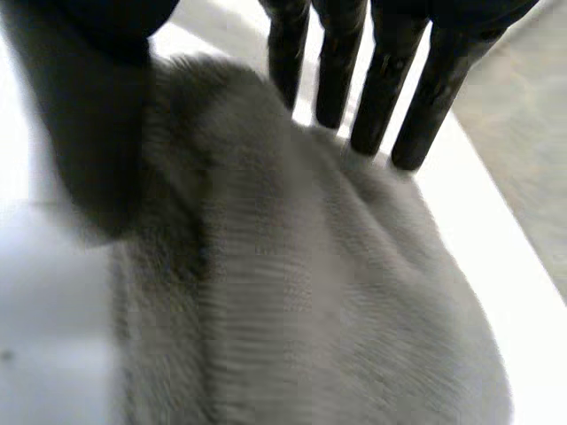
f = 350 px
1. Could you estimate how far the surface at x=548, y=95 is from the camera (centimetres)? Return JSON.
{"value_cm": 63.3}
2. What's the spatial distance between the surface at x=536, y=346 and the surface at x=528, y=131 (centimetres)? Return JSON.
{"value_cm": 42.8}
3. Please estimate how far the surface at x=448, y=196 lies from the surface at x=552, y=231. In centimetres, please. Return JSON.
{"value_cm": 23.9}
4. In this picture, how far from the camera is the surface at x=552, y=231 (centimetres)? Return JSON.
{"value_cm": 57.7}
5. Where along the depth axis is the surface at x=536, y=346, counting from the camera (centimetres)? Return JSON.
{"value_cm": 39.6}
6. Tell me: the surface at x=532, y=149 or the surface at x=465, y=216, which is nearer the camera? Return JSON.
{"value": "surface at x=465, y=216"}
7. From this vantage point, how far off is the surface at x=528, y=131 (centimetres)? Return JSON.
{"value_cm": 64.5}
